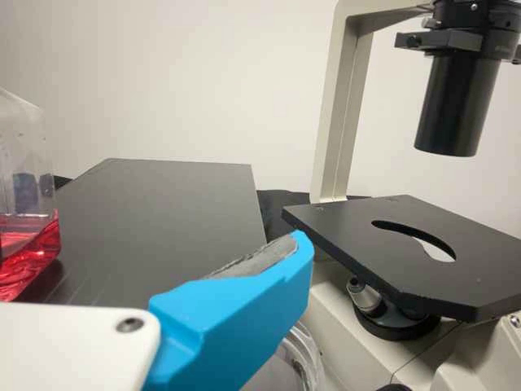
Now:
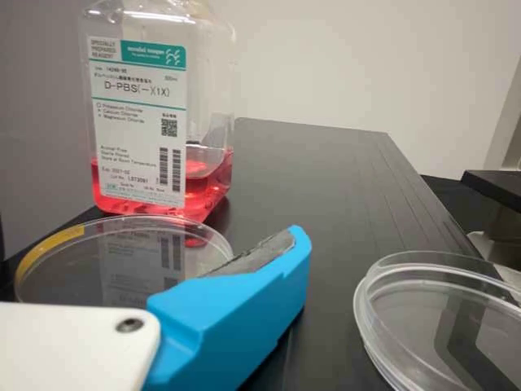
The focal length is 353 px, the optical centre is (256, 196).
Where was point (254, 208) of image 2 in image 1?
[85, 267]
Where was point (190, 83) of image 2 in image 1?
out of view
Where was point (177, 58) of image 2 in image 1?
out of view
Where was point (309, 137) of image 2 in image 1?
[173, 179]
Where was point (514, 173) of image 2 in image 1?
[322, 204]
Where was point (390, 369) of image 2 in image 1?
out of view
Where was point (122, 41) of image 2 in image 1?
out of view
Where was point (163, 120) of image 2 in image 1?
out of view
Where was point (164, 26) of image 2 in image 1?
out of view
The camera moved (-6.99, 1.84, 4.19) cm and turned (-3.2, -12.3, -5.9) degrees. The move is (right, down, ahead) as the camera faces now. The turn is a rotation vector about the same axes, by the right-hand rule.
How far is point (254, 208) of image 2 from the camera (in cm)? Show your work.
Same point in image 1: (85, 267)
Lens distortion: small
With the camera's turn undone = (85, 267) rotated by (3.2, 12.3, 5.9) degrees = (167, 229)
Shift in x = 167 − 254 = -87 px
Pixels from centre = 167 − 256 = -89 px
Depth = (focal length × move right − pixels from centre × move ahead) / shift = (353 × (-6.99) − (-89) × 4.19) / (-87) = (-2467.47 − (-372.91)) / (-87) = -2094.56 / (-87) = 24.1 cm
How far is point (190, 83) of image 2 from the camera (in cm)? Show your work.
Same point in image 1: out of view, so can't triangulate
Estimated depth ≈ 18.2 cm
